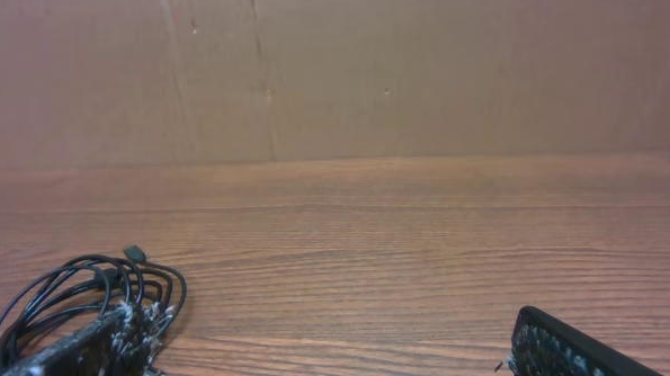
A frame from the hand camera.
Query: Find the distance between the surface at (38,170) and the camera. (in cm)
Result: Somewhere near 69.2 cm.
Query: Which object has the greater depth, the surface at (550,288) or the surface at (659,238)?
Result: I think the surface at (659,238).
Query: Please verify whether the lens is less than 30 cm from the surface at (393,230). True or false?
Result: false
Query: If I'm looking through this camera, how far away is the surface at (212,184) in cm?
Result: Its depth is about 58.6 cm.
Query: What's the extra depth of the surface at (3,21) beyond the surface at (280,243) in cm?
Result: Close to 16.2 cm.
